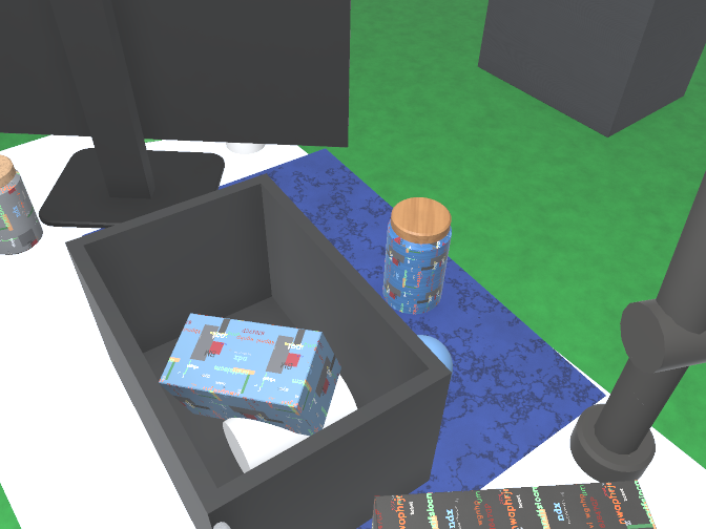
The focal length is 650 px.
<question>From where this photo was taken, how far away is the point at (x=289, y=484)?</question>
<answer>Roughly 0.452 meters.</answer>
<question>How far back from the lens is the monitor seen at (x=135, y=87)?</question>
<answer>Roughly 0.805 meters.</answer>
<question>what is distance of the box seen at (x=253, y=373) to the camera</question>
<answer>Roughly 0.534 meters.</answer>
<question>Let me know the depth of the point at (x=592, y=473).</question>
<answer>Roughly 0.608 meters.</answer>
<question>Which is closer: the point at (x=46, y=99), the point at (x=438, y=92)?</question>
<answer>The point at (x=46, y=99).</answer>
